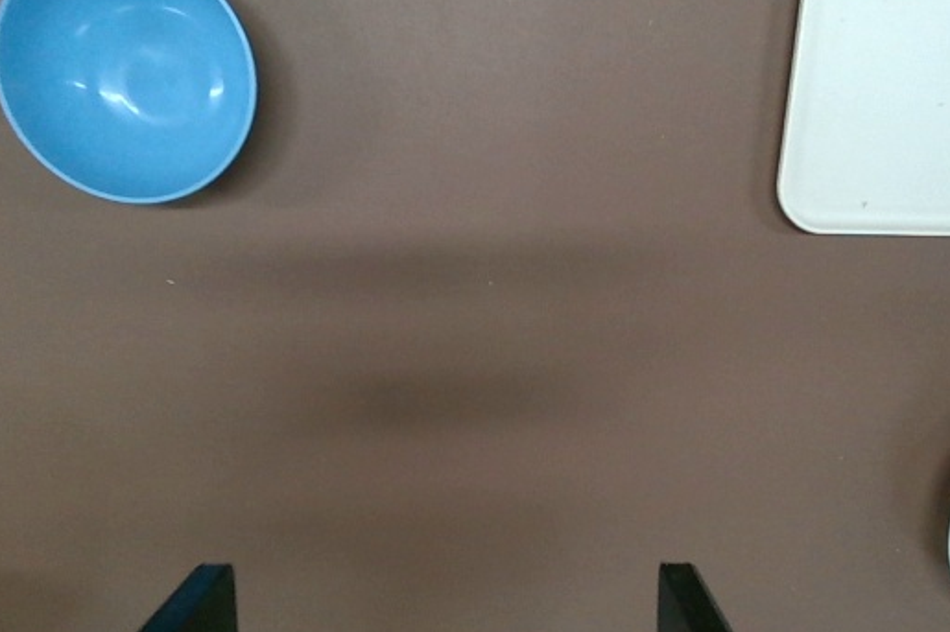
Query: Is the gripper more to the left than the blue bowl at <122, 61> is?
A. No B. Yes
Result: A
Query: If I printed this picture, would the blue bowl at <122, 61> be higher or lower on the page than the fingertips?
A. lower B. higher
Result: B
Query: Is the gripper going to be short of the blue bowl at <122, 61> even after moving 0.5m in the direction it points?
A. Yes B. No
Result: B
